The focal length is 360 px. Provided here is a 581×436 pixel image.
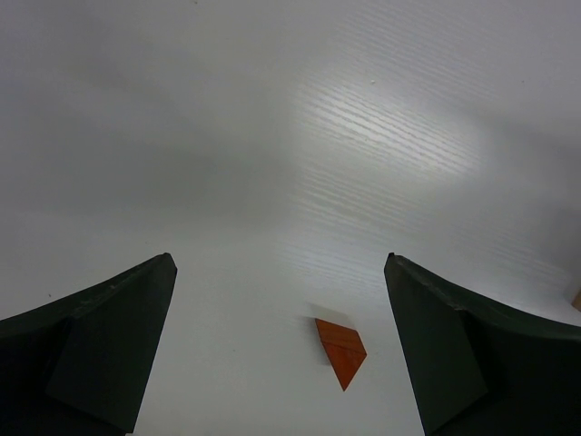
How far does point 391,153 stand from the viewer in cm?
25.1

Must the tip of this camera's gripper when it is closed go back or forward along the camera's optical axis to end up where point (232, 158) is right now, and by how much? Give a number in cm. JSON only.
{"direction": "forward", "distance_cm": 9.1}

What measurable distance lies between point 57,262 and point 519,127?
0.347m

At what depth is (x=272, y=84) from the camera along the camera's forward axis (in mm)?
225

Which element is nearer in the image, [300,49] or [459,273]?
[300,49]

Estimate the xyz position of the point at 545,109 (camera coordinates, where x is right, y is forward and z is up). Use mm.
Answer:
(180, 252, 78)

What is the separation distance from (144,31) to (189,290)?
178mm

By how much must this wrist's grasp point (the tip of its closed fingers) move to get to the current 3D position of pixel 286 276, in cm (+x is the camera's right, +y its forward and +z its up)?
(0.1, 13.0, -2.7)

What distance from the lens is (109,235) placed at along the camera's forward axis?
0.821 feet

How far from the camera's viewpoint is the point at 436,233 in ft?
0.917

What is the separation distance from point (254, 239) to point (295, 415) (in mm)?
189

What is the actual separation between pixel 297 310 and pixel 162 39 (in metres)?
0.215

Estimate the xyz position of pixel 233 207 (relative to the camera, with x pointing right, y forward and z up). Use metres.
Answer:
(-0.043, 0.253, 0.008)

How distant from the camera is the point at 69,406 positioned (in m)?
0.080

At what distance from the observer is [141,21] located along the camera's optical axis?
0.205 m

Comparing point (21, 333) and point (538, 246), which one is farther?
point (538, 246)

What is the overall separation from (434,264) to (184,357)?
22.1cm

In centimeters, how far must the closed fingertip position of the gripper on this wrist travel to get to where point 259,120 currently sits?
11.9

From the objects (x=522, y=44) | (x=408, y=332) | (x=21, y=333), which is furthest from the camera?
(x=522, y=44)

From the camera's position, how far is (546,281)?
31.0cm

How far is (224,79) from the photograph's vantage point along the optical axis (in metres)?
0.221

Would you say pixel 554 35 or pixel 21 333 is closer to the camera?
pixel 21 333

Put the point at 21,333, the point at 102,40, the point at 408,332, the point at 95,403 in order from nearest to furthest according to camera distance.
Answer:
1. the point at 21,333
2. the point at 95,403
3. the point at 408,332
4. the point at 102,40

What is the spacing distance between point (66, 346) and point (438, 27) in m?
0.253

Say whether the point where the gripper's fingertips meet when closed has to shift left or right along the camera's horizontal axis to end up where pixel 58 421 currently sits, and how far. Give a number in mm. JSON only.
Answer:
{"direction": "left", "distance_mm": 45}

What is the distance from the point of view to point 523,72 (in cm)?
24.0

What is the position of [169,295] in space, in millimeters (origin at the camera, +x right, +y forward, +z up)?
(-50, 144, -31)
